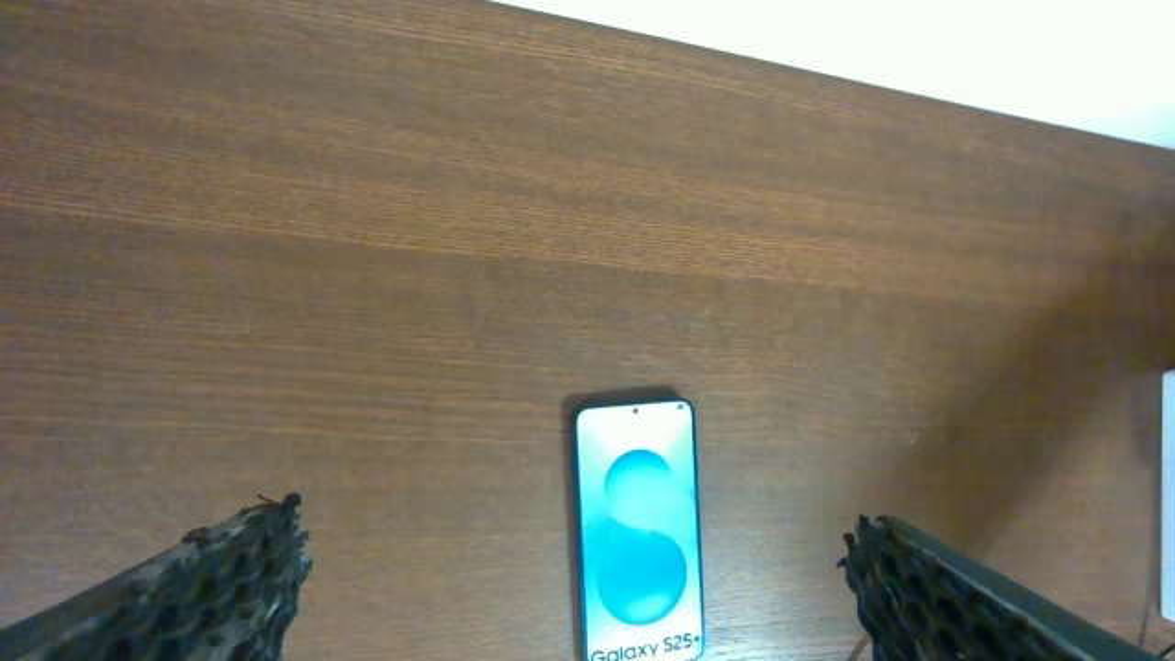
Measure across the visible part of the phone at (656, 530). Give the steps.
True size ~ 7.3 cm
Edge pixels: (579, 534), (698, 528)
Size in the image = sqrt((698 - 579)**2 + (534 - 528)**2) = 119 px
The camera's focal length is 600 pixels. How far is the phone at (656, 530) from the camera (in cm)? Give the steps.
Depth = focal length * true size / size in the image = 600 * 7.3 / 119 = 36.8 cm
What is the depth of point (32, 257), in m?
0.277
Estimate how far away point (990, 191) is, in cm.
45.5
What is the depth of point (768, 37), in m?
0.379
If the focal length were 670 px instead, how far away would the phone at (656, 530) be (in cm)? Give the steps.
Depth = focal length * true size / size in the image = 670 * 7.3 / 119 = 41.1 cm
